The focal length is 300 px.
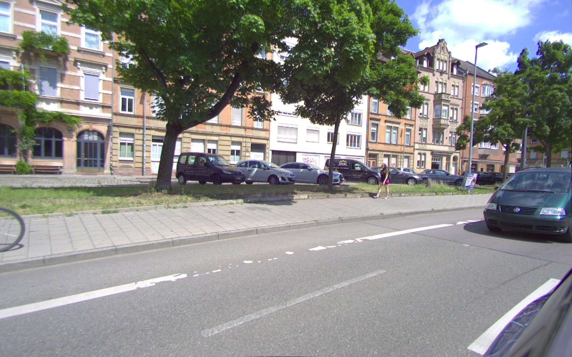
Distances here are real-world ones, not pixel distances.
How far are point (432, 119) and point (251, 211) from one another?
137ft

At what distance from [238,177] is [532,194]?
453 inches

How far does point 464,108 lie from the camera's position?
150 feet

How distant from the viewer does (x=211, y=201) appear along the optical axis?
9.59m

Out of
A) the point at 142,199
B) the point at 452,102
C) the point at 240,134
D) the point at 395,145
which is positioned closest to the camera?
the point at 142,199

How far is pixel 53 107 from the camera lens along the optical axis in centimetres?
2130

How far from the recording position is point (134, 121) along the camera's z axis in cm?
2392

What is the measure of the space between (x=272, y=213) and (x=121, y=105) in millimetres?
23317

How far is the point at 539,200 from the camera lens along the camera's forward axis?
693 centimetres

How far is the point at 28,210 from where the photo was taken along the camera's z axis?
7.16 metres

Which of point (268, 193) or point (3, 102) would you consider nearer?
point (268, 193)

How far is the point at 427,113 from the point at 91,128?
136 ft

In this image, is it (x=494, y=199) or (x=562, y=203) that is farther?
(x=494, y=199)

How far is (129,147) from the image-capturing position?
24.1 meters

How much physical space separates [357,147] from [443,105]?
16.5 meters

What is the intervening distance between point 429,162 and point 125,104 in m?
39.6

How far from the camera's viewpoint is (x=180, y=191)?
10.4 m

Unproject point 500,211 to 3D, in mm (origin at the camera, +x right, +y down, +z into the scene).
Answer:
(5487, 876, 7439)

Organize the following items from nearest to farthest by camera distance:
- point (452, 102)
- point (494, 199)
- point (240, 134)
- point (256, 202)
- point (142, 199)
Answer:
point (494, 199) → point (142, 199) → point (256, 202) → point (240, 134) → point (452, 102)

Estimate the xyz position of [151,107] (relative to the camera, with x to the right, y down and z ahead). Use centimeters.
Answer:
(-413, -207, 934)

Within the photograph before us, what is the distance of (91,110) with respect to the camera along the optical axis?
73.6 ft

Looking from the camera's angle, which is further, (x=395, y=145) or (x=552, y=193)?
(x=395, y=145)

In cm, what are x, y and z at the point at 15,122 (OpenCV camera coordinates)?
(-1831, -347, 2032)
